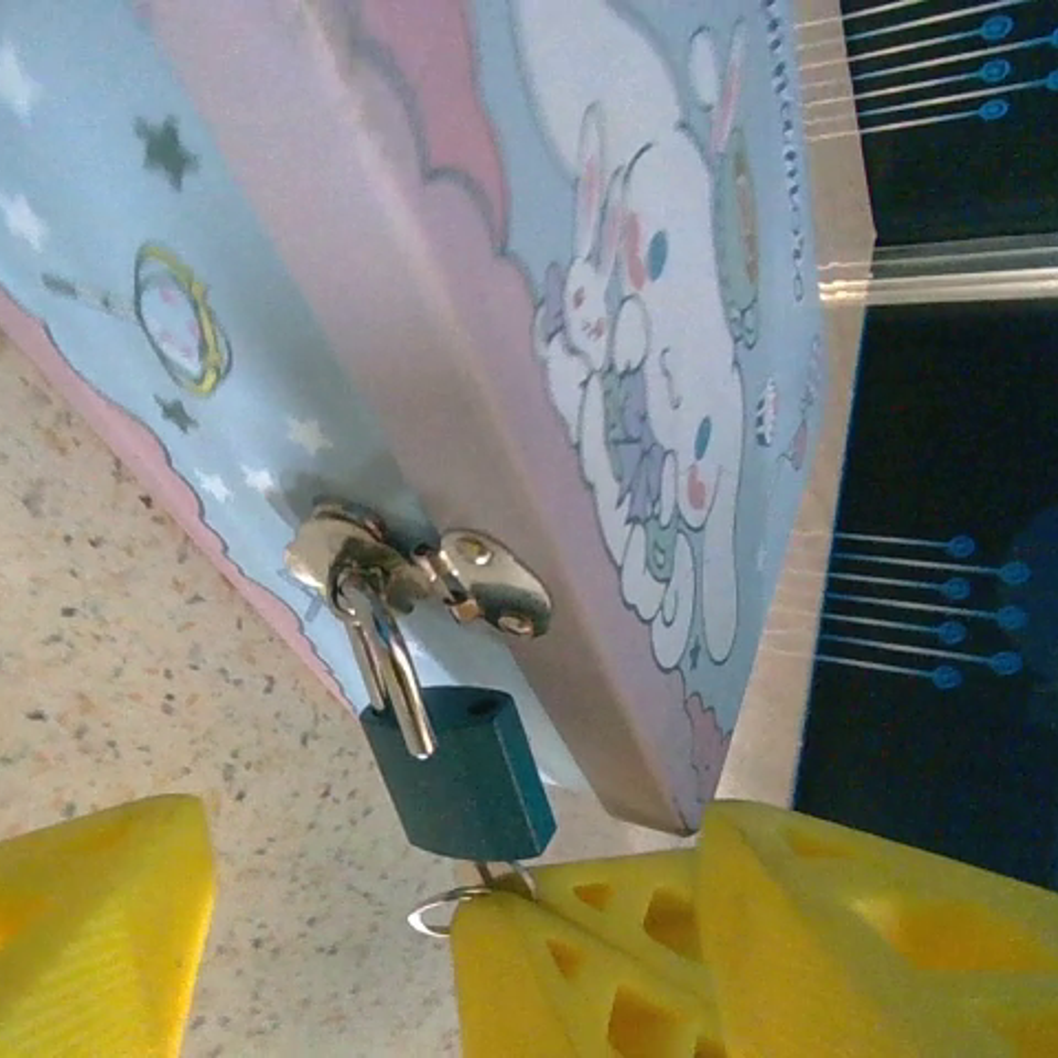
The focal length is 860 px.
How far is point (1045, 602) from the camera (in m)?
0.665
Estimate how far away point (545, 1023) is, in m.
0.123
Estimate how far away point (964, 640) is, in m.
0.684
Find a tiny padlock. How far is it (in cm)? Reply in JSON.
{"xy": [472, 803], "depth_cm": 12.4}
